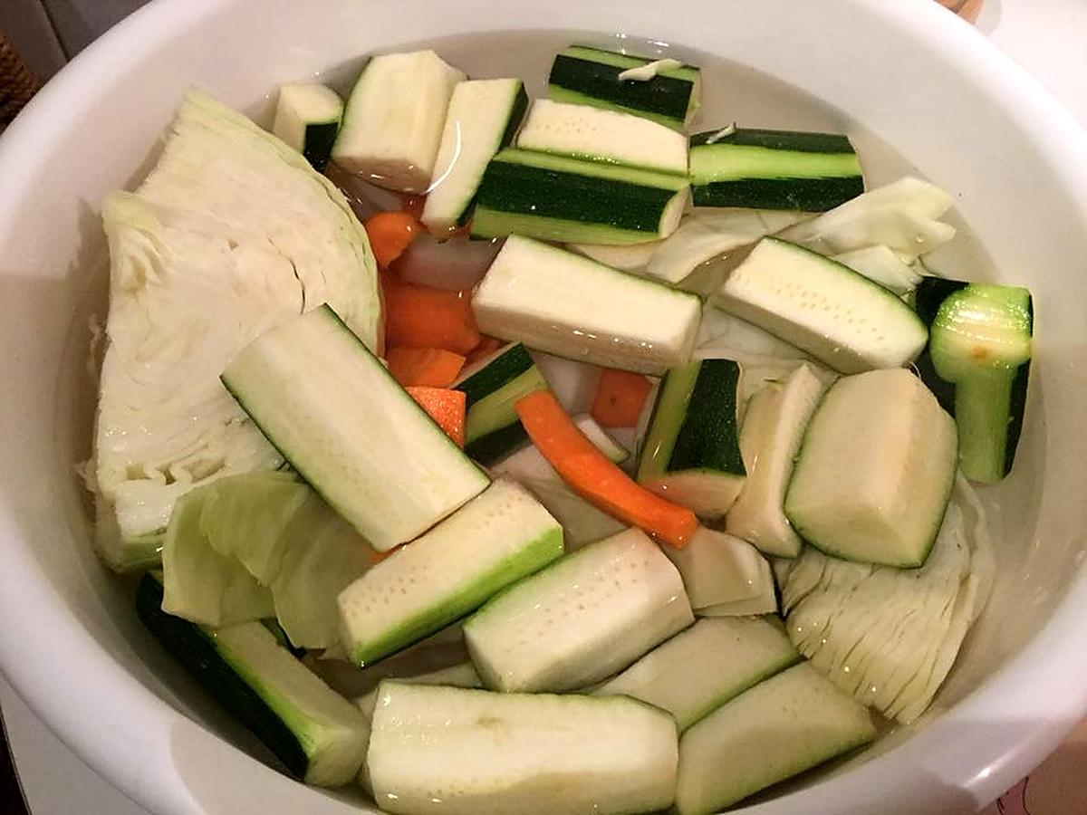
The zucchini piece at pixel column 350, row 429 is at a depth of 18.9 inches.
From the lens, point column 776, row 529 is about 19.3 inches away.
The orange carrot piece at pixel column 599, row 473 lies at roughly 20.1 inches from the camera.
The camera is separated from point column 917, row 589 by 19.2 inches.
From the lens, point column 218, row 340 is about 19.9 inches away.
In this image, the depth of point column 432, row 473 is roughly 18.9 inches.
